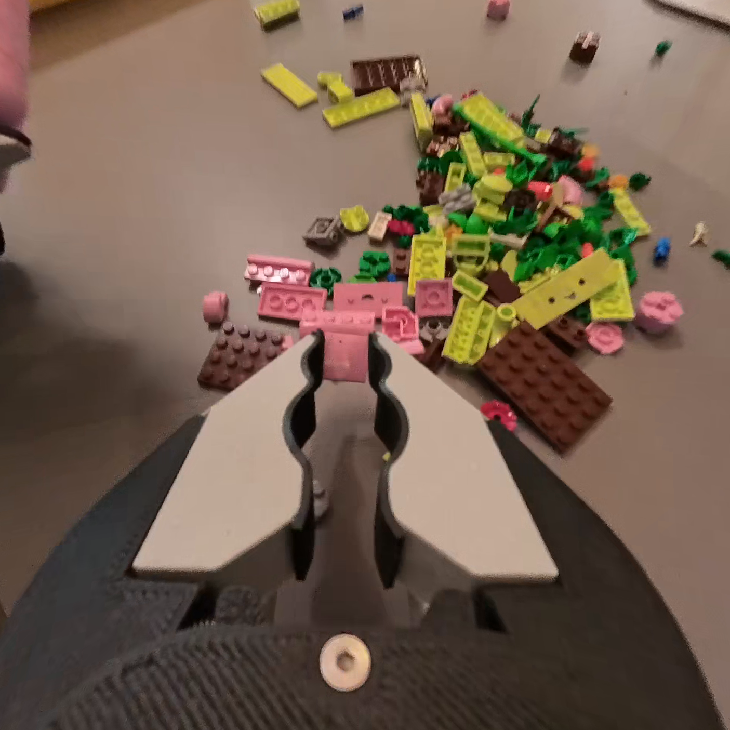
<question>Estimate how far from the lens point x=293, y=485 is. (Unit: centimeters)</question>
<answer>7.6 centimeters.</answer>
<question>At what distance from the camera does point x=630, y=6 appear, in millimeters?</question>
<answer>319 millimeters.</answer>
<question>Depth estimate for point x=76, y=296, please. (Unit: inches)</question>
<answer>8.1 inches.</answer>
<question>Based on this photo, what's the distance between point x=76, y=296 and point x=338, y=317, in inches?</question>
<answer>5.8 inches.</answer>
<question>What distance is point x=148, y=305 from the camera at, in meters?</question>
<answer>0.203 meters.</answer>
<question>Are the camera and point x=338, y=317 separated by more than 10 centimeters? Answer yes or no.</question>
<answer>Yes.</answer>
